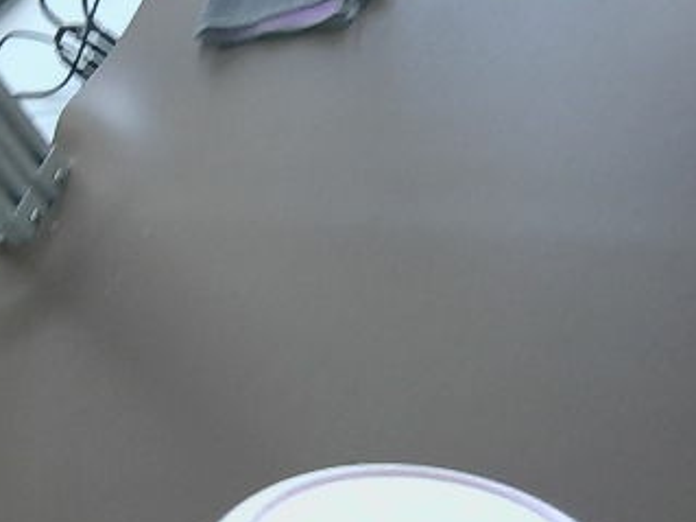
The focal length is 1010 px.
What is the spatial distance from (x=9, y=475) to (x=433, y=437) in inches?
9.20

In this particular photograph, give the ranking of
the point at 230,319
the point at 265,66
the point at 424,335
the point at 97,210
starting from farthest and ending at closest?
the point at 265,66, the point at 97,210, the point at 230,319, the point at 424,335

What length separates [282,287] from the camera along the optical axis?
1.898 ft

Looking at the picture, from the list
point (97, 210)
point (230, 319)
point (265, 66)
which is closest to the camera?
point (230, 319)

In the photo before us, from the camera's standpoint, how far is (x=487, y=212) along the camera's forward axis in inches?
22.40

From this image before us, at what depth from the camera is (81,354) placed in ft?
1.938

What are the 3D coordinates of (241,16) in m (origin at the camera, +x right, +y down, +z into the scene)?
(-0.079, -0.181, 0.744)

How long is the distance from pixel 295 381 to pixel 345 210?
0.389 feet

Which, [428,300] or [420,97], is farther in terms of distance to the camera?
[420,97]

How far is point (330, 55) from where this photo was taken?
705 mm

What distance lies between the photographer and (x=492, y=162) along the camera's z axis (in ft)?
1.945

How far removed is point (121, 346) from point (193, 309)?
4.7 cm

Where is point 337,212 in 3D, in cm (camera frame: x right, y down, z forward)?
(-0.7, -2.9, 60.4)

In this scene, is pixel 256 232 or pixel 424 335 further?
pixel 256 232

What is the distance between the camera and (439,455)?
48.1 cm

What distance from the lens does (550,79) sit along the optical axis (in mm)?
622

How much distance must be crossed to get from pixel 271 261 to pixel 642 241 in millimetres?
208

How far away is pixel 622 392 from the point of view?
0.474m

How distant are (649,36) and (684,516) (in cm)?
31.3

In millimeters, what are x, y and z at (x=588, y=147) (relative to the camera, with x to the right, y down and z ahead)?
(136, -64, 578)

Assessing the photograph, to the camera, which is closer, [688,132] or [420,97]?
[688,132]

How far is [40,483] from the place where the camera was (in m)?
0.539

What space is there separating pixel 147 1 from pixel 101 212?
0.237 metres
